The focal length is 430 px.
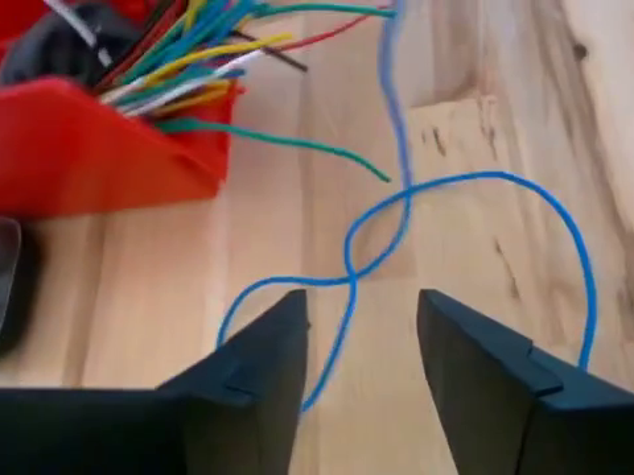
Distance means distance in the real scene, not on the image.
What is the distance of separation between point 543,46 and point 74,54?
214 mm

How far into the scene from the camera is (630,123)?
17.4cm

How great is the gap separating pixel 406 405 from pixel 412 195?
88mm

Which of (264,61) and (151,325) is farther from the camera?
(264,61)

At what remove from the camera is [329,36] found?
0.237 meters

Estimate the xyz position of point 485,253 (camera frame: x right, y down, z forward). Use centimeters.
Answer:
(6.8, 0.7, 17.2)

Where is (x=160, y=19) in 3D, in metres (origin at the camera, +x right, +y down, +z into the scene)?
(-0.066, -0.092, 0.179)

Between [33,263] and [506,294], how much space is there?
24.3 cm

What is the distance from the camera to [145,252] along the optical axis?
22.0cm

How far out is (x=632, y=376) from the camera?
144 mm

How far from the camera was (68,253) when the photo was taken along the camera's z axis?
0.234 meters

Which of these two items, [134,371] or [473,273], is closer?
[473,273]

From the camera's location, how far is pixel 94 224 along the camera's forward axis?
0.236 meters

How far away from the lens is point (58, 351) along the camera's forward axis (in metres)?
0.214

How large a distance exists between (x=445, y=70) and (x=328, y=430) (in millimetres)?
173

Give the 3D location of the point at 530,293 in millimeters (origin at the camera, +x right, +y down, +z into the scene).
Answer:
(82, 21, 162)

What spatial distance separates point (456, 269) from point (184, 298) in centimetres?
12.5

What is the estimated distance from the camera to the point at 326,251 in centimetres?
19.2

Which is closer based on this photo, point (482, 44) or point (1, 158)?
point (1, 158)

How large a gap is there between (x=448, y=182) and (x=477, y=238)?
0.028 metres

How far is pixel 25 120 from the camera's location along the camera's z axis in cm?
14.0

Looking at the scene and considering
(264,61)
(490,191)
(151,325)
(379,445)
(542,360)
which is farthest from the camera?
(264,61)

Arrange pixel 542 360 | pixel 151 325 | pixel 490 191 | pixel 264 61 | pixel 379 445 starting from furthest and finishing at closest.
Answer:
pixel 264 61, pixel 151 325, pixel 490 191, pixel 379 445, pixel 542 360
